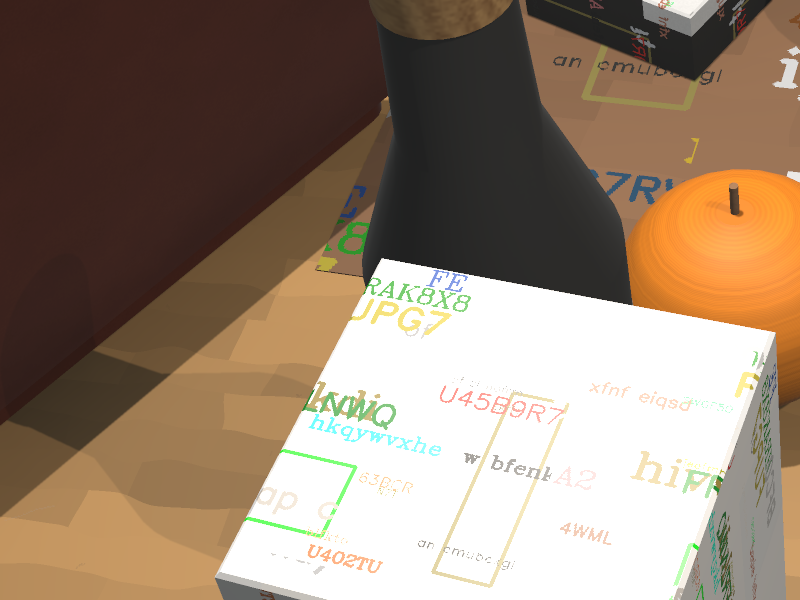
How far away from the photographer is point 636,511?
1.043 feet

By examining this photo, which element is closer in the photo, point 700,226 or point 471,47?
point 471,47

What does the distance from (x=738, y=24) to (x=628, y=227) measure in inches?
3.77

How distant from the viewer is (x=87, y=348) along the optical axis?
25.42 inches

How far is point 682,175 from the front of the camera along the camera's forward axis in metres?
0.660

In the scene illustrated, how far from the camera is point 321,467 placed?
1.095ft

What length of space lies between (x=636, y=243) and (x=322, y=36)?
0.423 ft

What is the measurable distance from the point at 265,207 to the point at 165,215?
5.5 cm

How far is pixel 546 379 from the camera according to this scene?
33.8 cm

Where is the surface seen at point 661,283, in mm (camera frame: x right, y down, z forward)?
(72, -5, 557)

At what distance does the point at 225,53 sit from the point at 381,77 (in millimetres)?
99

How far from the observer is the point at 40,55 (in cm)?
52.5

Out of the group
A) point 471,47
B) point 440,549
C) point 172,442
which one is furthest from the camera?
point 172,442

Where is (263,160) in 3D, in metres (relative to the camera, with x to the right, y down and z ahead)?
(-0.044, -0.045, 0.657)

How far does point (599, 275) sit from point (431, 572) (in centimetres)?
14.3

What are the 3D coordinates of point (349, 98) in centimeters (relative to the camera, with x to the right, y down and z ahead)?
(-1.7, -6.7, 67.5)

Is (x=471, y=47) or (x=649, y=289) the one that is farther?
(x=649, y=289)

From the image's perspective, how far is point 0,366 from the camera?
0.612m

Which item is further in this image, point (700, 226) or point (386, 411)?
point (700, 226)

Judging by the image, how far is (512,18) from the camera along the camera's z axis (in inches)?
15.90

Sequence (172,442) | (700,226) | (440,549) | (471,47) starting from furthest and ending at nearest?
(172,442) > (700,226) > (471,47) > (440,549)

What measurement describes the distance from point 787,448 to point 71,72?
227 mm

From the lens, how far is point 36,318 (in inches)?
24.01
